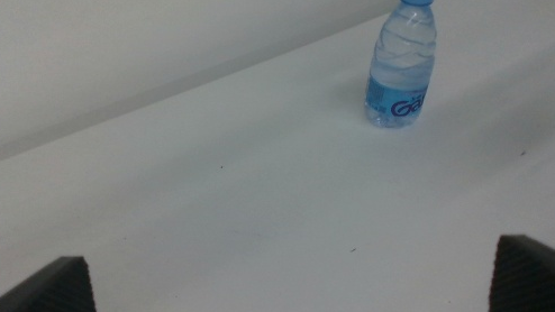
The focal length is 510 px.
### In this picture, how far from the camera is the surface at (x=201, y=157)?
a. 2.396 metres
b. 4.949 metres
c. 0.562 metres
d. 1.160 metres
c.

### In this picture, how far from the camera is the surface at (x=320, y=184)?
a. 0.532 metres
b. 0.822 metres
a.

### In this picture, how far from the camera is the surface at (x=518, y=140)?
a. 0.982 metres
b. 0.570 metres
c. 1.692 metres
b.

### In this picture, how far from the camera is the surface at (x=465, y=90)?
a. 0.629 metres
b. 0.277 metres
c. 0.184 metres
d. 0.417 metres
a.

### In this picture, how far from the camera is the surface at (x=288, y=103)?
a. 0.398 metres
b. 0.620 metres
b.

